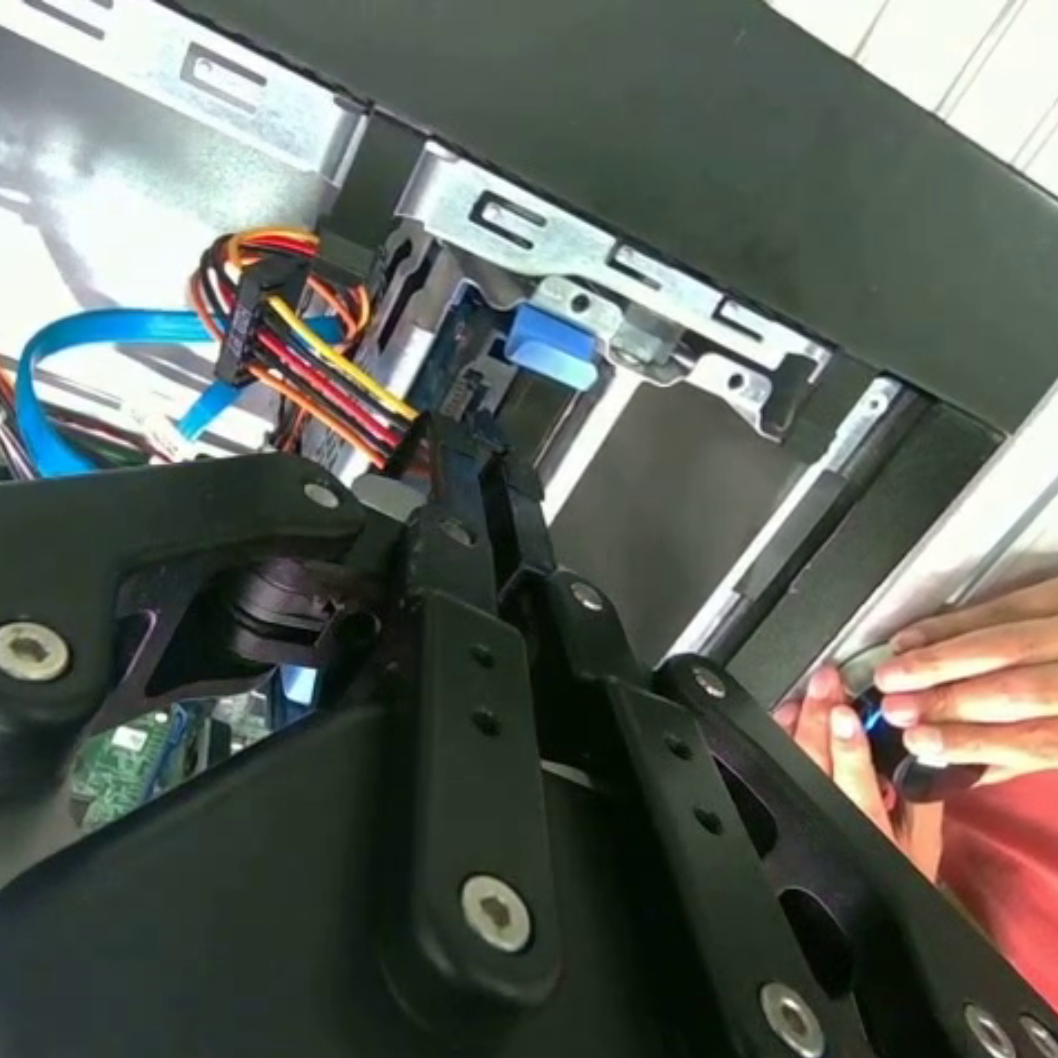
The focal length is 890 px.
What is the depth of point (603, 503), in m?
0.285
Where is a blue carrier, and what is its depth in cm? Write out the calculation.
Pixel: (550, 343)
Edges: (508, 328), (595, 366)
Apparent span = √((595 - 508)² + (366 - 328)²) = 95 px
Physical span ≈ 1.7 cm
Depth = focal length × physical span / apparent span = 890 × 1.7 / 95 = 15.9 cm
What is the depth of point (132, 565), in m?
0.083
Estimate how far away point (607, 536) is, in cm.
27.4
